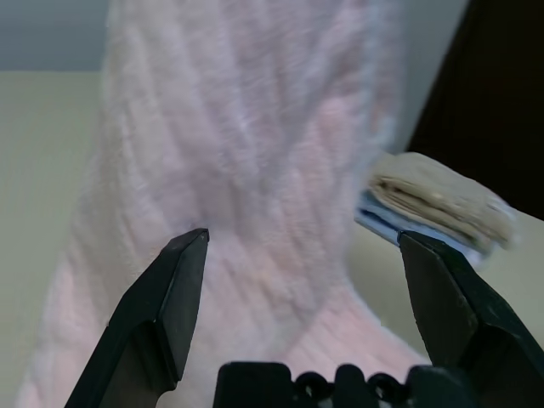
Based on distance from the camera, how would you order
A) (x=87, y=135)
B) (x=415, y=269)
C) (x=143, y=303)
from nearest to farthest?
1. (x=143, y=303)
2. (x=415, y=269)
3. (x=87, y=135)

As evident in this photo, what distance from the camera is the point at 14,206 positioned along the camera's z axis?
1.151 ft

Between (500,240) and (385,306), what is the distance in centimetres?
16.1

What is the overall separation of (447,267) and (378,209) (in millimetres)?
362

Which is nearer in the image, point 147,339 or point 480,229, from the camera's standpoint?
point 147,339

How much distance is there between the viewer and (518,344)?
0.068 metres

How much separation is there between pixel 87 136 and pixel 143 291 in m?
0.530

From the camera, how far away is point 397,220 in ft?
1.402

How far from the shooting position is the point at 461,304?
81 millimetres

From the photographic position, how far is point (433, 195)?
396mm

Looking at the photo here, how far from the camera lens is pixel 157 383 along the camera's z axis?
82 millimetres

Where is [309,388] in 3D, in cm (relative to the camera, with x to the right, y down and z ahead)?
(0.7, 3.3, 6.0)

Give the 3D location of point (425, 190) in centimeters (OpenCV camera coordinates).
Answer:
(18.4, -2.1, 40.1)

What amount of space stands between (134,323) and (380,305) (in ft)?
1.003

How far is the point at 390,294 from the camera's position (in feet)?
1.152

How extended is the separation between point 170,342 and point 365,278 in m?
0.315

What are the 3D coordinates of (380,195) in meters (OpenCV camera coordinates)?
(0.139, -0.015, 0.430)

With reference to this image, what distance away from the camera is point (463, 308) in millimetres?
79

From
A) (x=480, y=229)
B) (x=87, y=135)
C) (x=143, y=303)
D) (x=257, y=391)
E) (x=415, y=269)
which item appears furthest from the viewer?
(x=87, y=135)

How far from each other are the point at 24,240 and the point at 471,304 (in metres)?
0.367

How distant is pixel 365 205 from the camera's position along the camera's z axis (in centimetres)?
45.3

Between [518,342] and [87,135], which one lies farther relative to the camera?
[87,135]

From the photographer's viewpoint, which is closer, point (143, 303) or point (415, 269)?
point (143, 303)
